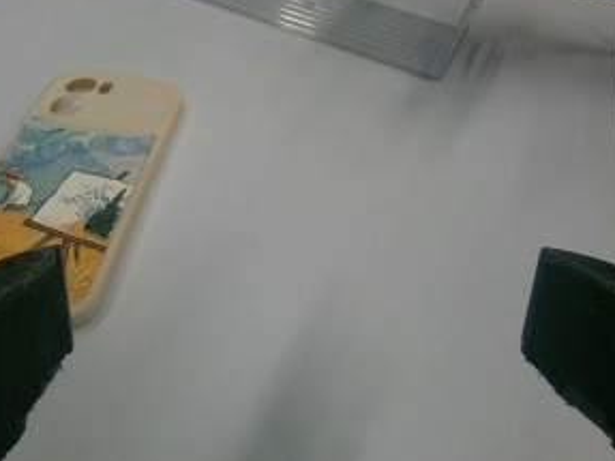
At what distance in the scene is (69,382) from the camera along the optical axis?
17.5cm

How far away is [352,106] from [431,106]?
0.058 meters

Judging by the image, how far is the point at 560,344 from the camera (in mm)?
77

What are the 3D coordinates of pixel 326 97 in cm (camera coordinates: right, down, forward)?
(1.2, -9.1, 32.3)

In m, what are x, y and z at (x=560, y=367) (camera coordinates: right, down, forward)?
(0.040, 0.022, 0.079)

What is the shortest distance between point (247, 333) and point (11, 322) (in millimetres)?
143

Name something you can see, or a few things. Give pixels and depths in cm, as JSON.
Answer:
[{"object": "phone case", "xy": [52, 189], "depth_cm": 22.3}]

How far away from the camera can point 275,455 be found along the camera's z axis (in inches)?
6.88

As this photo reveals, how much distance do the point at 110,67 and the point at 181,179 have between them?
4.63 inches

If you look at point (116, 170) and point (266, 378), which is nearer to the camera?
point (266, 378)

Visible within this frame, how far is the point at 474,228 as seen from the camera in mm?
269

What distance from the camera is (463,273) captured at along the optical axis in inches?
9.74

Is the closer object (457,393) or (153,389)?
(153,389)

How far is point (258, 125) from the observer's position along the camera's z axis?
0.960ft

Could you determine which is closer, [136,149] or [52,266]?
[52,266]

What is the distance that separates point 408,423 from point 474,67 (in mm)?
292

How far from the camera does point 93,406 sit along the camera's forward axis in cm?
17.2

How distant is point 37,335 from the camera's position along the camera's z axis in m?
0.071
